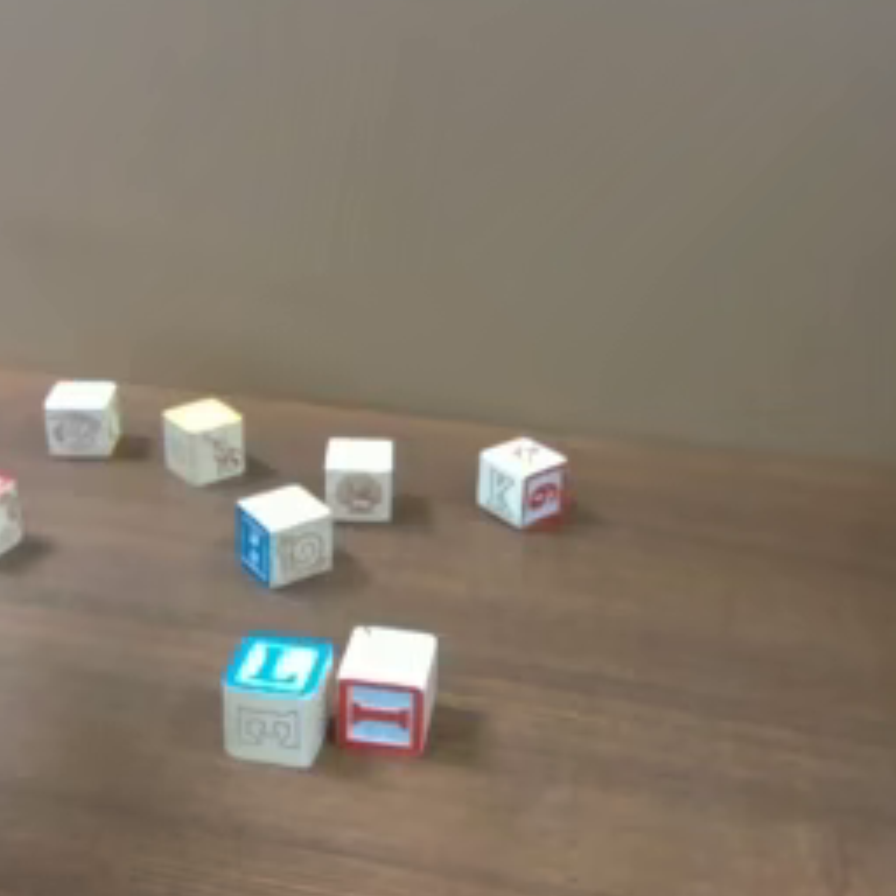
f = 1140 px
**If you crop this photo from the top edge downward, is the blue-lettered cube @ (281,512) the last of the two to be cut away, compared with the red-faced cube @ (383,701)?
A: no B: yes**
A

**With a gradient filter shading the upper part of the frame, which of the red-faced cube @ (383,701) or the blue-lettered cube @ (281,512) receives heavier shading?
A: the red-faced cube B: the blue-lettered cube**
B

